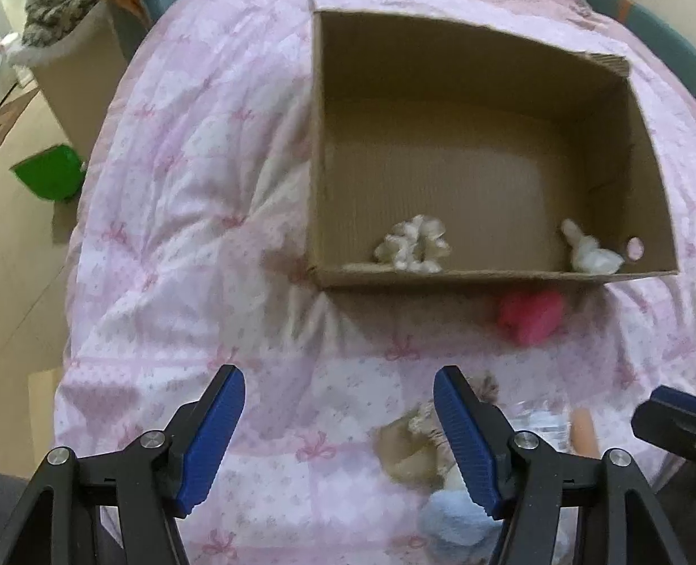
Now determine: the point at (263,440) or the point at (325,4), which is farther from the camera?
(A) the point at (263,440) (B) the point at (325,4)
(B) the point at (325,4)
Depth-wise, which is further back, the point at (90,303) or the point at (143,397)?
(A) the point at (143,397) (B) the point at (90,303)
(B) the point at (90,303)
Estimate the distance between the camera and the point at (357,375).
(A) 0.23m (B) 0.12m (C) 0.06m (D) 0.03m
(A) 0.23m
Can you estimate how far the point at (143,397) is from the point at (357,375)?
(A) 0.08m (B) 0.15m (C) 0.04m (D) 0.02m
(B) 0.15m
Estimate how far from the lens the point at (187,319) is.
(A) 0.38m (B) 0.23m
(B) 0.23m
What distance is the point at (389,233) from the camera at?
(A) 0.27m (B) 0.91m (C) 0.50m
(A) 0.27m
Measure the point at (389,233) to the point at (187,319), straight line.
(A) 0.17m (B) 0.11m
(A) 0.17m
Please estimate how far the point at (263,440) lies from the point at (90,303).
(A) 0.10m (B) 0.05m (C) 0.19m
(C) 0.19m
